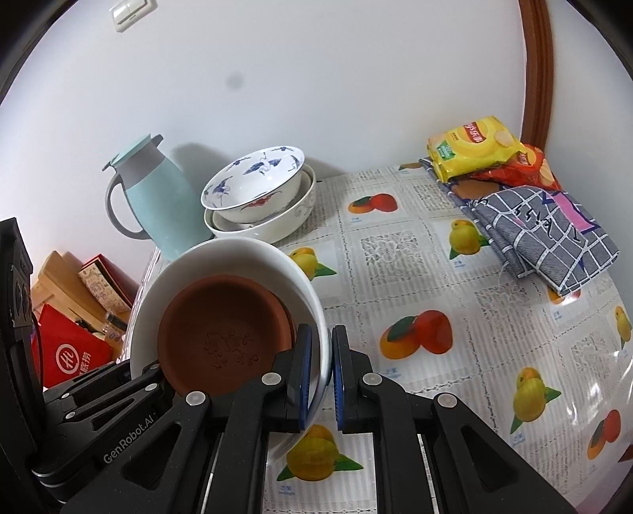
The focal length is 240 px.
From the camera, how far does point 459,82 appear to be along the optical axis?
328mm

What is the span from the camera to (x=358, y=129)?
0.414 metres

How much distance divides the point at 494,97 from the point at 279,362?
64.1cm

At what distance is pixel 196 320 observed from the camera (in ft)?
0.398

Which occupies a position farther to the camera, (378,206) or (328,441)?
(378,206)

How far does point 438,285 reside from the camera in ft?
0.914

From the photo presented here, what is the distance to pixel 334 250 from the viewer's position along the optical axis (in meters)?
0.343

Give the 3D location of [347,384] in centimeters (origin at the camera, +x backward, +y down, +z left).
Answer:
(-7.8, 4.0, -0.9)

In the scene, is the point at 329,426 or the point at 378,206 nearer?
the point at 329,426

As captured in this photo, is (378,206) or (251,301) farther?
(378,206)

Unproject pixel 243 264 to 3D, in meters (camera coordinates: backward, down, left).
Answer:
(-0.135, -0.003, 0.045)

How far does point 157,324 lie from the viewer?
0.413ft

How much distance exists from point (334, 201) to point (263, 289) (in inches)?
12.86

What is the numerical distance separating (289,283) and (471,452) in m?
0.110

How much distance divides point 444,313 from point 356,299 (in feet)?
0.355

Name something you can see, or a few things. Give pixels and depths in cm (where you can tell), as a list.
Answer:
- light blue jug (158,202): 32.4 cm
- checked cloth (542,237)
- large white bowl (245,257): 13.1 cm
- blue-patterned bowl (253,182): 42.6 cm
- brown clay dish (222,328): 12.8 cm

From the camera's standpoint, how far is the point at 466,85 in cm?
33.2

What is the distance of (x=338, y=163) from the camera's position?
46.5 cm
